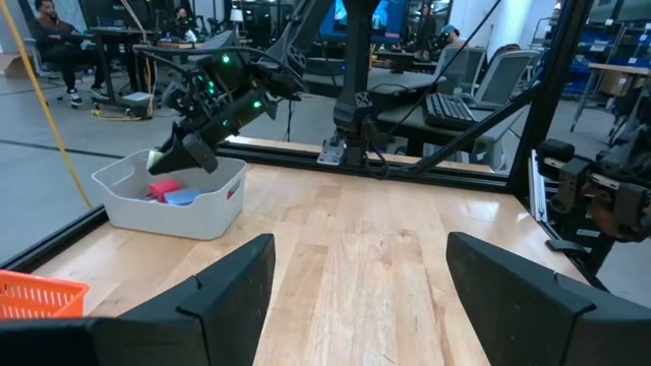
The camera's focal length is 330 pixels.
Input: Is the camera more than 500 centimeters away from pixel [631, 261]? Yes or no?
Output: no
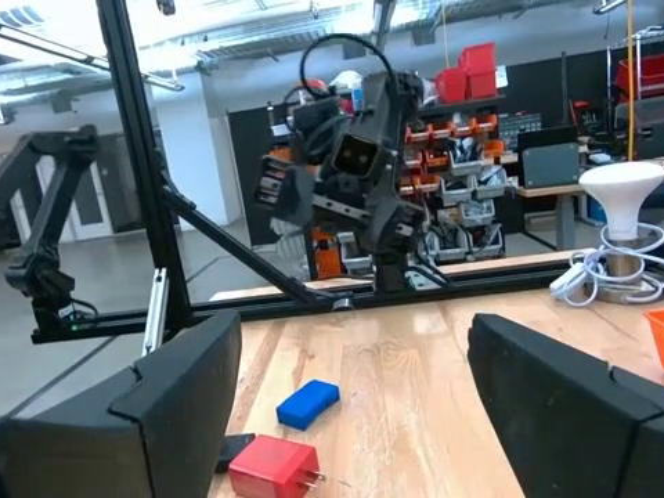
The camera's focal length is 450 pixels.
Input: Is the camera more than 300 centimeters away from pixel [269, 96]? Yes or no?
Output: yes
